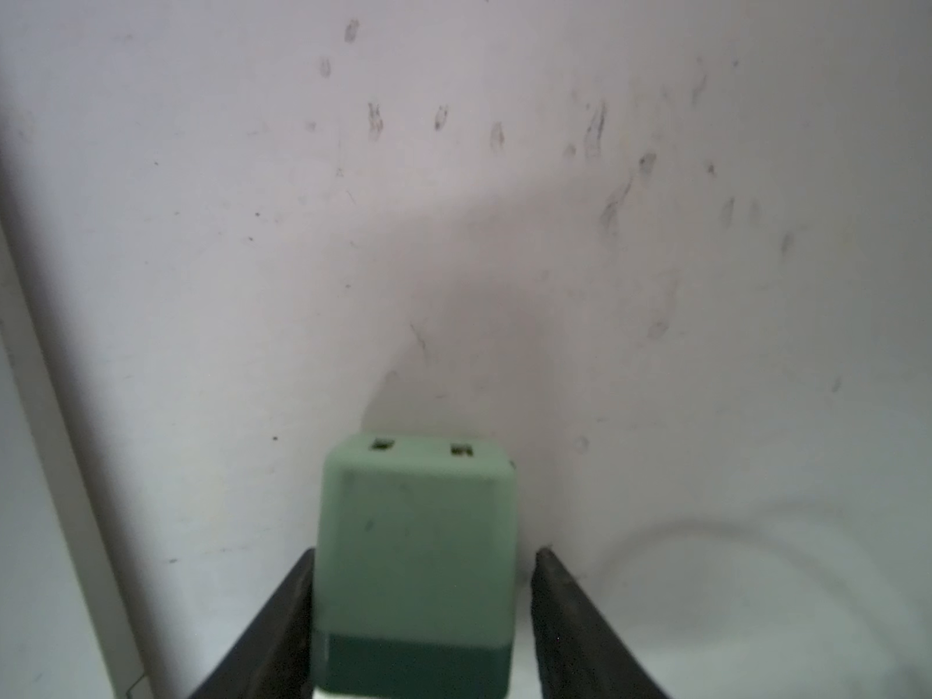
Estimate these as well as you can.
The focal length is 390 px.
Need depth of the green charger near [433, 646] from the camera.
6.9 cm
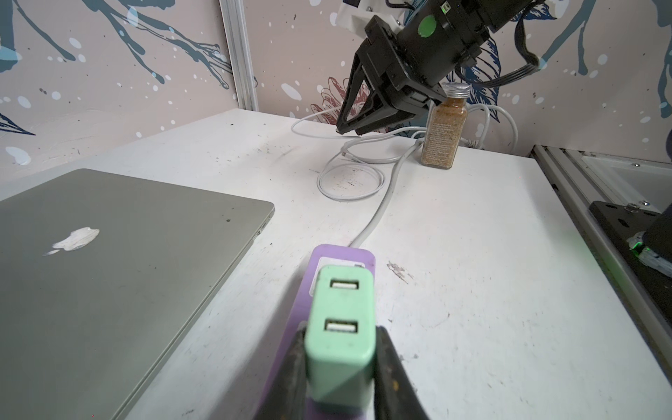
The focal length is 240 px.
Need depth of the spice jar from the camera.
34.3 cm
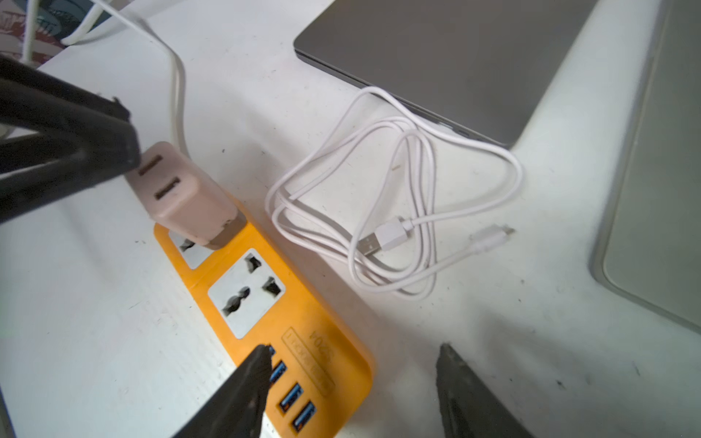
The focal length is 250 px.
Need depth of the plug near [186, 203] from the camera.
11.2 cm
